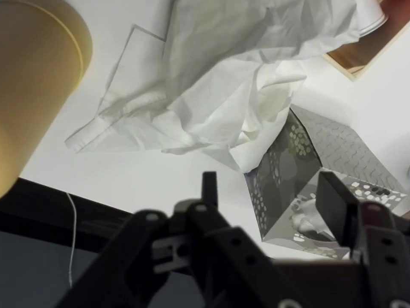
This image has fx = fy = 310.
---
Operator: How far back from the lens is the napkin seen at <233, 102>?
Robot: 0.317 meters
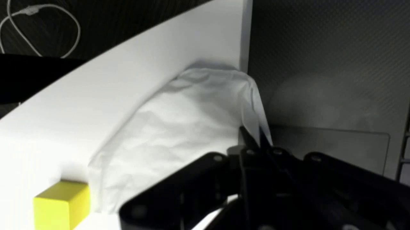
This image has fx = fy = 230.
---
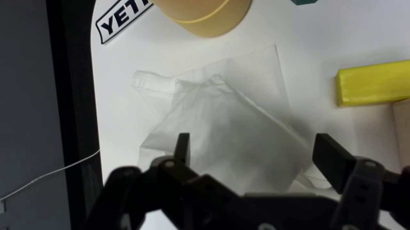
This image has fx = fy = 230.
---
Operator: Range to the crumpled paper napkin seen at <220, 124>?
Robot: 0.206 meters
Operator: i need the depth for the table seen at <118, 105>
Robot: 0.311 meters
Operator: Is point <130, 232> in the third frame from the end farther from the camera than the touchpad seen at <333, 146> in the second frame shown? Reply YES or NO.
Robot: NO
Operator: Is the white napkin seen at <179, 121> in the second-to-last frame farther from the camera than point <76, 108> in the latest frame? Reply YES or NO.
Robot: NO
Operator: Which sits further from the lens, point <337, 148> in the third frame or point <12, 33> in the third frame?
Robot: Point <12, 33> in the third frame
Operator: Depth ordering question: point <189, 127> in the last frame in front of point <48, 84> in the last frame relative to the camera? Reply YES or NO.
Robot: YES
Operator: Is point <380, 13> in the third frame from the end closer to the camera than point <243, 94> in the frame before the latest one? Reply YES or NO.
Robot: NO
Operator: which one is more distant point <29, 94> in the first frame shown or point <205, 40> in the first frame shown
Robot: Point <205, 40> in the first frame shown
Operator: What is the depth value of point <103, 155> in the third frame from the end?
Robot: 0.416 meters
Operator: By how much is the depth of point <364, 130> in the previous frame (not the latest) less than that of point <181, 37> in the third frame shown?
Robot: 0.112 meters
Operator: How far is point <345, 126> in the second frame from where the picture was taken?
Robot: 0.167 meters
